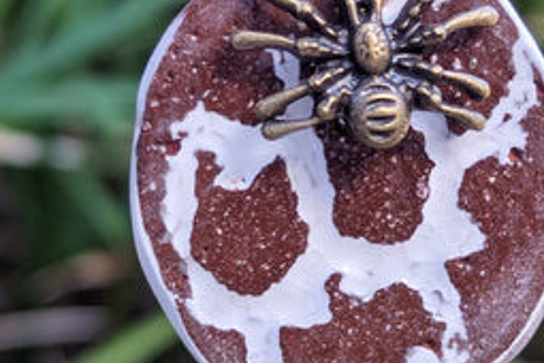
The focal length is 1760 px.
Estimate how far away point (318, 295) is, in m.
0.14
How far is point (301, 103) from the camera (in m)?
0.14
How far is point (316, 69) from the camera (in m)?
0.14
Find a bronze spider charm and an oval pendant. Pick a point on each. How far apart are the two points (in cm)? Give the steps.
Bronze spider charm: at (368, 58), depth ≈ 13.4 cm
Oval pendant: at (346, 210), depth ≈ 13.8 cm
Gap across the image ≈ 1.2 cm
Depth gap = 13.8 − 13.4 = 0.4 cm
Straight-line distance = √(gap across the image² + depth gap²) = √(1.2² + 0.4²) = 1.3 cm
